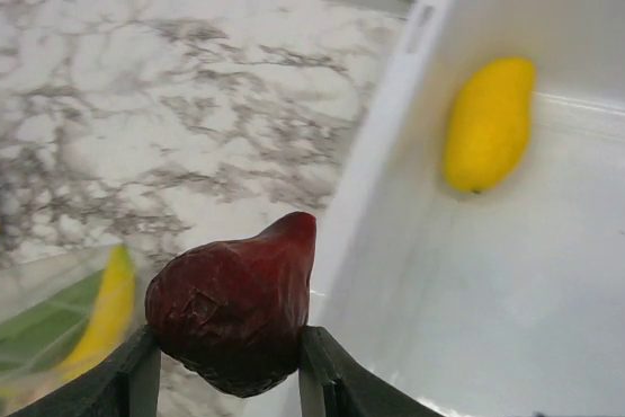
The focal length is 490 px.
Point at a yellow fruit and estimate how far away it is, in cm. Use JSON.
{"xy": [489, 130], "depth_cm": 37.6}
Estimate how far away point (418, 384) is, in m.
0.386
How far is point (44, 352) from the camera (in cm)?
44.0
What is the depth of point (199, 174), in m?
0.495
